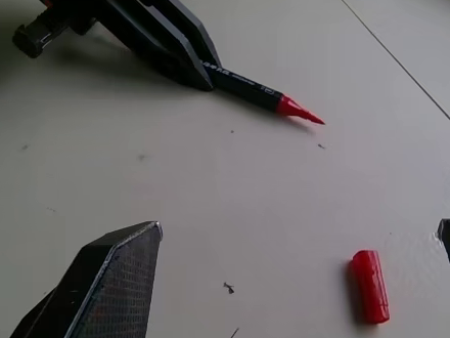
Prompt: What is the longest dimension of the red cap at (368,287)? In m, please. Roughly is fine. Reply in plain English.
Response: End to end, the red cap at (368,287) spans about 0.03 m.

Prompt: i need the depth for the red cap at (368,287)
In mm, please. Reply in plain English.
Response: In this image, the depth of the red cap at (368,287) is roughly 176 mm.

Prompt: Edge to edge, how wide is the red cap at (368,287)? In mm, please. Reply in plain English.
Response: In reality, the red cap at (368,287) is 12 mm wide.

